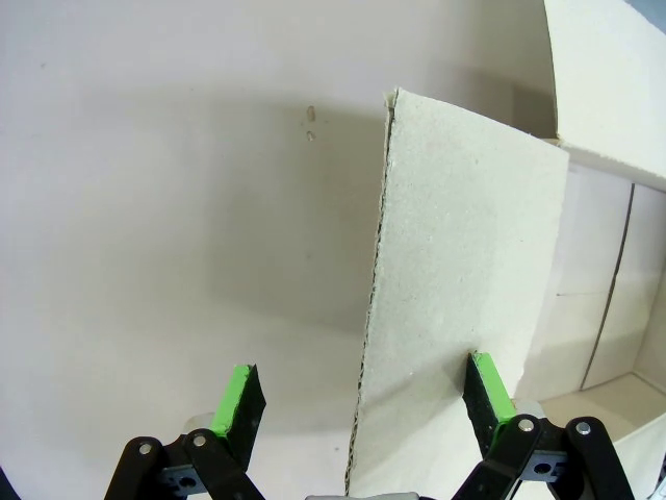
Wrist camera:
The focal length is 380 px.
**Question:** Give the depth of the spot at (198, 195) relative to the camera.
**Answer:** Maybe 0.225 metres.

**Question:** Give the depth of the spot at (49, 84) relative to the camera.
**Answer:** Maybe 0.181 metres.

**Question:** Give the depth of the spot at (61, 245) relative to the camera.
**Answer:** Maybe 0.213 metres.

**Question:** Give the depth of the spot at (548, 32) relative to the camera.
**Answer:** Maybe 0.154 metres.

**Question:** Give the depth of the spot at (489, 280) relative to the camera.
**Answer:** Maybe 0.142 metres.

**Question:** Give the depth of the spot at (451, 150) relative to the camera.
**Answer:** Maybe 0.122 metres.

